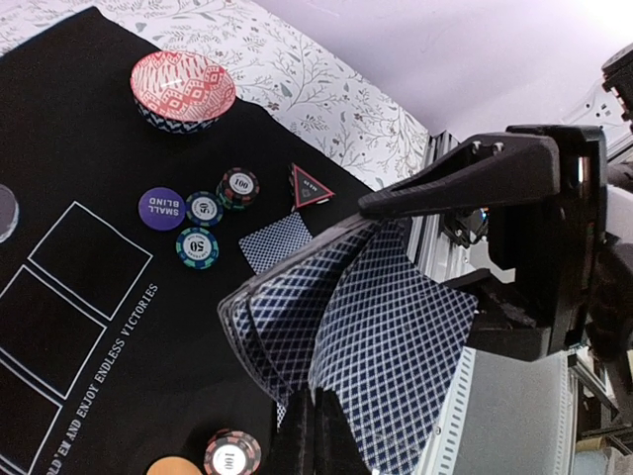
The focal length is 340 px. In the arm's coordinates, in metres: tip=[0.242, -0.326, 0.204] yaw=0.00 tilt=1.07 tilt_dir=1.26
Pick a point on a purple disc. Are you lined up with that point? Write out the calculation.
Purple disc: pixel (161, 205)
Where the gripper would land if it went straight down: (197, 404)
Offset right in the image ≈ -0.062 m
Offset up in the image ≈ 0.174 m
Image right, in the arm's axes = (cos(yaw), sin(yaw)) = (cos(0.00), sin(0.00)) = (1.000, 0.000)
Image up, in the arm's axes = (-sin(yaw), cos(yaw)) = (0.000, 1.000)
Move = offset right × image right + offset up × image up = -0.062 × (1.000, 0.000) + 0.174 × (0.000, 1.000) = (-0.062, 0.174) m
New position = tip + move = (0.242, -0.326) + (-0.062, 0.174) = (0.180, -0.152) m
Distance to move = √((-0.062)² + 0.174²) = 0.185 m
Lined up (within 0.02 m)? 0.185 ≥ 0.02, so no
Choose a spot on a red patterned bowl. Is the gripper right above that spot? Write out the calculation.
Red patterned bowl: pixel (183, 91)
Where the gripper would land if it went straight down: (197, 404)
Offset right in the image ≈ -0.083 m
Offset up in the image ≈ 0.328 m
Image right, in the arm's axes = (cos(yaw), sin(yaw)) = (cos(0.00), sin(0.00)) = (1.000, 0.000)
Image up, in the arm's axes = (-sin(yaw), cos(yaw)) = (0.000, 1.000)
Move = offset right × image right + offset up × image up = -0.083 × (1.000, 0.000) + 0.328 × (0.000, 1.000) = (-0.083, 0.328) m
New position = tip + move = (0.242, -0.326) + (-0.083, 0.328) = (0.159, 0.002) m
Distance to move = √((-0.083)² + 0.328²) = 0.338 m
Lined up (within 0.02 m)? 0.338 ≥ 0.02, so no
